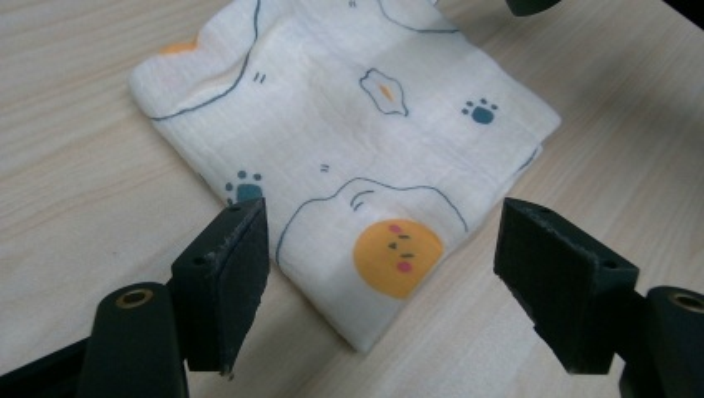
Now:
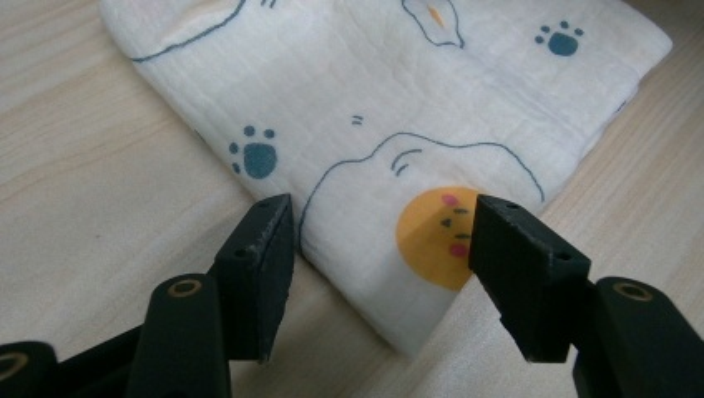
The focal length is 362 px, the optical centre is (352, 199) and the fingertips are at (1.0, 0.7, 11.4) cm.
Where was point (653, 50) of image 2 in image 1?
[548, 123]
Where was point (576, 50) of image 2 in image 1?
[493, 120]
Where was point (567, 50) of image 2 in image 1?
[485, 120]
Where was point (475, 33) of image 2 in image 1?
[417, 106]
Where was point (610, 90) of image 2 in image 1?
[516, 150]
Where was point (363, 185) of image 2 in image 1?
[328, 217]
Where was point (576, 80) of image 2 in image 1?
[493, 141]
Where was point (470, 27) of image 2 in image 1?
[413, 101]
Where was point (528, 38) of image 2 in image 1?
[457, 110]
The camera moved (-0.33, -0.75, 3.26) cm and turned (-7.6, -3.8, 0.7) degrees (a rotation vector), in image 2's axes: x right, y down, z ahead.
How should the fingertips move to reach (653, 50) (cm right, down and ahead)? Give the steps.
In image 1: (548, 123)
Lens distortion: small
Corrected for the turn = (548, 123) rotated by (7.6, 3.8, -0.7) degrees = (588, 64)
Shift in x = 588 − 653 = -65 px
Pixels from centre = 588 − 352 = 236 px
Depth = (focal length × move right − pixels from centre × move ahead) ÷ shift = (362 × (-0.33) − 236 × 3.26) ÷ (-65) = (-119.46 − 769.36) ÷ (-65) = -888.82 ÷ (-65) = 13.7 cm
Right of the camera = (x − centre x) × depth ÷ focal length = (653 − 352) × 13.7 ÷ 362 = 11.4 cm
Down from the camera = (y − centre y) × depth ÷ focal length = (50 − 199) × 13.7 ÷ 362 = -5.6 cm
From the fingertips = (right, down, depth) − fingertips = (11.4, -5.6, 13.7) − (1.0, 0.7, 11.4) = (10.4, -6.3, 2.3) cm
Between the fingers? no
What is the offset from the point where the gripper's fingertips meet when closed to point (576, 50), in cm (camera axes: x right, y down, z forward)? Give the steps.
In image 1: (493, 120)
Lens distortion: small
Corrected for the turn = (493, 120) rotated by (7.6, 3.8, -0.7) degrees = (526, 63)
Shift in x = 526 − 576 = -50 px
Pixels from centre = 526 − 352 = 174 px
Depth = (focal length × move right − pixels from centre × move ahead) ÷ shift = (362 × (-0.33) − 174 × 3.26) ÷ (-50) = (-119.46 − 567.24) ÷ (-50) = -686.7 ÷ (-50) = 13.7 cm
Right of the camera = (x − centre x) × depth ÷ focal length = (576 − 352) × 13.7 ÷ 362 = 8.5 cm
Down from the camera = (y − centre y) × depth ÷ focal length = (50 − 199) × 13.7 ÷ 362 = -5.6 cm
From the fingertips = (right, down, depth) − fingertips = (8.5, -5.6, 13.7) − (1.0, 0.7, 11.4) = (7.5, -6.3, 2.3) cm
Between the fingers? no
